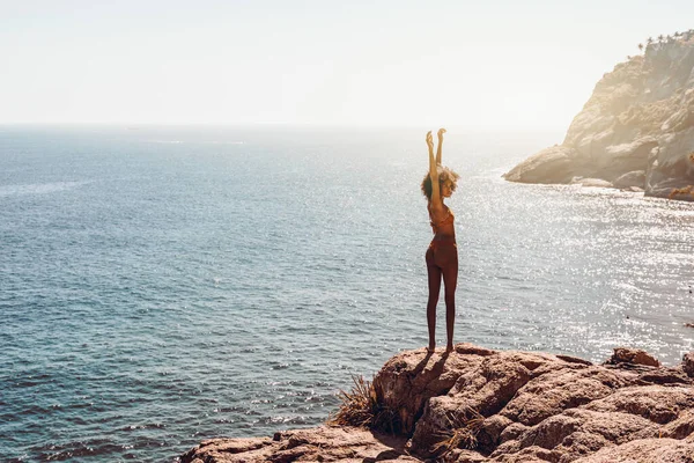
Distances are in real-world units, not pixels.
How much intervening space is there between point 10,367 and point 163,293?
19.0 m

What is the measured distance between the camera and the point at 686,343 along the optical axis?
50031 mm

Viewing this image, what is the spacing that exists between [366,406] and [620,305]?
53084 mm

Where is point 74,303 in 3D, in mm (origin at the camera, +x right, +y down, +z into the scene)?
(-23942, 6354, 59438)

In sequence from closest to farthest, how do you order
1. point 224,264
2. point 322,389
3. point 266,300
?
point 322,389 < point 266,300 < point 224,264

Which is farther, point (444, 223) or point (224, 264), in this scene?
point (224, 264)

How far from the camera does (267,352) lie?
1941 inches

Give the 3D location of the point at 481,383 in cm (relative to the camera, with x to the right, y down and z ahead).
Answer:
(227, 257, 1141)

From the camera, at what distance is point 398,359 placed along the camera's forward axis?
12875mm

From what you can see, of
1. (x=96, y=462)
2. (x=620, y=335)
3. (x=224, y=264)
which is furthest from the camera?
(x=224, y=264)

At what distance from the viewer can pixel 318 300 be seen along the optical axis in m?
61.8

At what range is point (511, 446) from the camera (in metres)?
9.64

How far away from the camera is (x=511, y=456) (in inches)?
364

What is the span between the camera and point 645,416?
9.30 m

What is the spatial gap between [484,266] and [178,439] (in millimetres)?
45935

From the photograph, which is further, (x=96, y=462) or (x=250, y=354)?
(x=250, y=354)

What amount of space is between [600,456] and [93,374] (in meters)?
42.1

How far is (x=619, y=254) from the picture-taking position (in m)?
78.5

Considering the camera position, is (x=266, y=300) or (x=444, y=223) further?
(x=266, y=300)

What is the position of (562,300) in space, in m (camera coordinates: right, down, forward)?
(19.72, 6.29, 61.81)

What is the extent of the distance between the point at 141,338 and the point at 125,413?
41.5 feet

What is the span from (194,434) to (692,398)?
31.6 m

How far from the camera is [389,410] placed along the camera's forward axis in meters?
12.3
